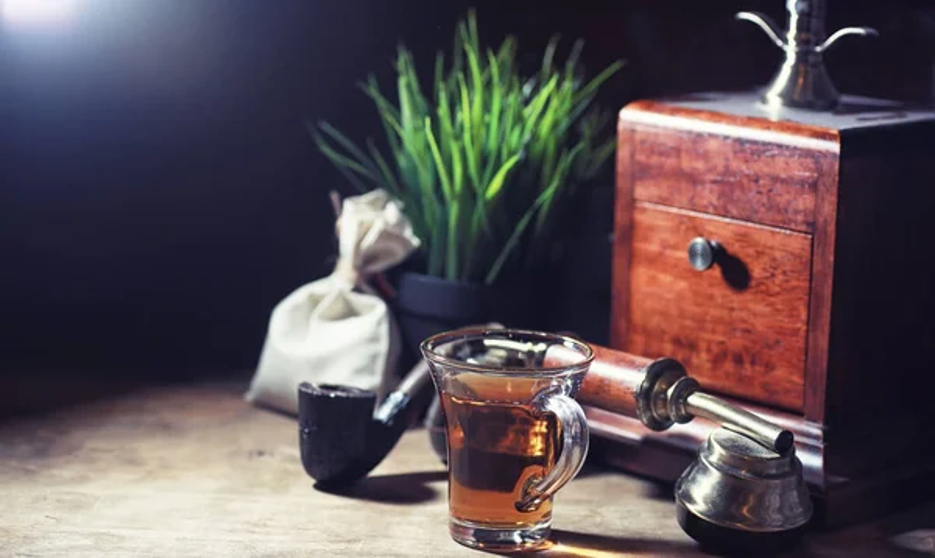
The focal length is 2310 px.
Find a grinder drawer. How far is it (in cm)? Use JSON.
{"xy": [722, 301], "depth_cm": 111.0}
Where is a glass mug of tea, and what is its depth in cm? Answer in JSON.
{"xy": [508, 429], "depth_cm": 101.2}
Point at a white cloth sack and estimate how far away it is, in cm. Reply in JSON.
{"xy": [338, 312], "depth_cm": 122.5}
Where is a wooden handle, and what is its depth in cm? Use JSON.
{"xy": [606, 377], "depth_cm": 108.4}
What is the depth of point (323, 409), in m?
1.09
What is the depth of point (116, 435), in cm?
117.1
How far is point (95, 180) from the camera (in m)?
1.32
